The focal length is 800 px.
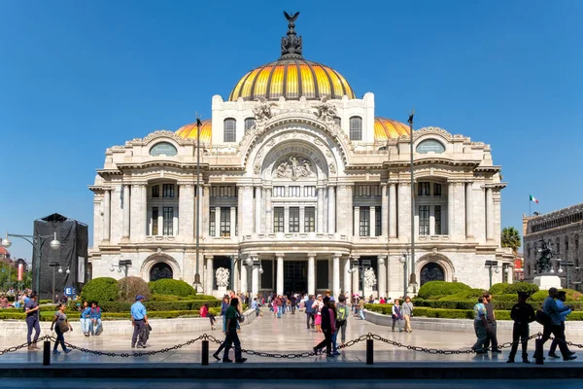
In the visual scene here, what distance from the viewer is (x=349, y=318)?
191 feet

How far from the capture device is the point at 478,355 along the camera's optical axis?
2705 centimetres

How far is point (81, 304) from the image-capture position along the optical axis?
4462 centimetres

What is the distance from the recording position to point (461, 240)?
262ft

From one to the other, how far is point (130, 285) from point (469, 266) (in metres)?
40.4

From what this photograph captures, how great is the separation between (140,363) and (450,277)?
2296 inches

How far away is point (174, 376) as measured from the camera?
23031 mm

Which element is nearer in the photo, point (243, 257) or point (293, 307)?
point (293, 307)

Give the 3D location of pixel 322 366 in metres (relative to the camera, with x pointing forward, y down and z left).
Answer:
(23.42, 5.01, -0.89)

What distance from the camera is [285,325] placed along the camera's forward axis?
48688mm

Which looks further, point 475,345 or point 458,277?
point 458,277

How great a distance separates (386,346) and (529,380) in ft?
31.8

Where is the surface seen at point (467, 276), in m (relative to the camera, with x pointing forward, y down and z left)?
(78.94, 8.09, -17.38)

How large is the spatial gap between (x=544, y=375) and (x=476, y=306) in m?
4.94

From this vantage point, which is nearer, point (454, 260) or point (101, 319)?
point (101, 319)

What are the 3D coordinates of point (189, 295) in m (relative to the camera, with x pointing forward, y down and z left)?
(59.75, 7.50, 7.57)

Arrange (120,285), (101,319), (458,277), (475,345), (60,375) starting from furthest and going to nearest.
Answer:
(458,277)
(120,285)
(101,319)
(475,345)
(60,375)

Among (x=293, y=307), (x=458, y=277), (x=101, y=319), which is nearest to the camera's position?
(x=101, y=319)

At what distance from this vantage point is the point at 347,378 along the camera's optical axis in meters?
22.8

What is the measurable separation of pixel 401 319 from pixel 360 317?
1569cm

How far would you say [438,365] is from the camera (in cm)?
2364

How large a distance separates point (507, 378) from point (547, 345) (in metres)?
10.3

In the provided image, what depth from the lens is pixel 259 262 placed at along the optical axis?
246ft
